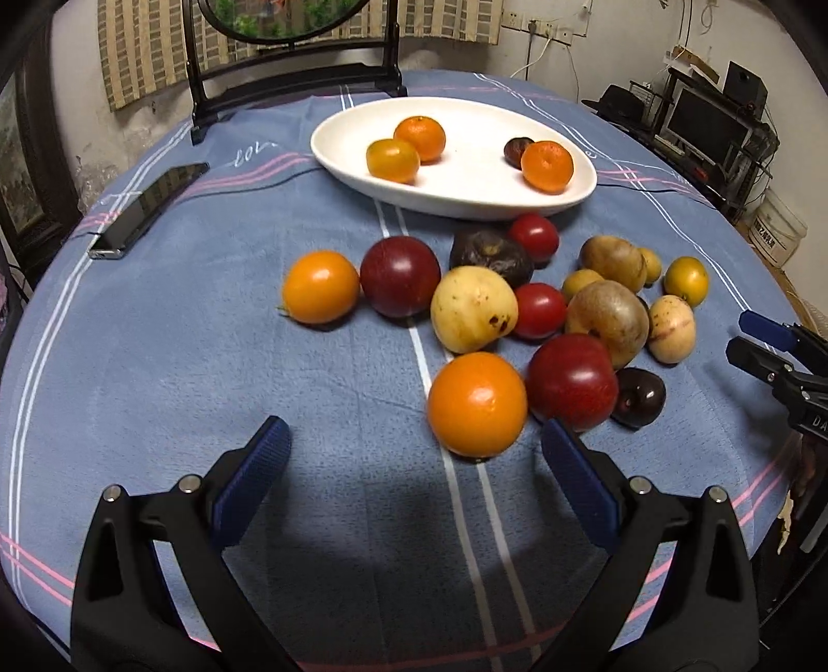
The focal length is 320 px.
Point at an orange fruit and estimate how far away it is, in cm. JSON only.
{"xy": [478, 409], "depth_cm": 9.9}
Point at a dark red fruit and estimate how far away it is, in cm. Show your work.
Position in the image: (401, 269)
Edges: (388, 237), (412, 314)
Span in pixels = √((412 - 388)² + (314 - 237)²) = 81 px
Physical span ≈ 3.8 cm
Depth = focal length × physical span / span in pixels = 320 × 3.8 / 81 = 15.0 cm
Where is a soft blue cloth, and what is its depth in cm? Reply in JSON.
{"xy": [148, 365], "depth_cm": 13.2}
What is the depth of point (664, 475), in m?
0.11
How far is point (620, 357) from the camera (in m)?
0.12
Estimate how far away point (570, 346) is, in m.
0.11
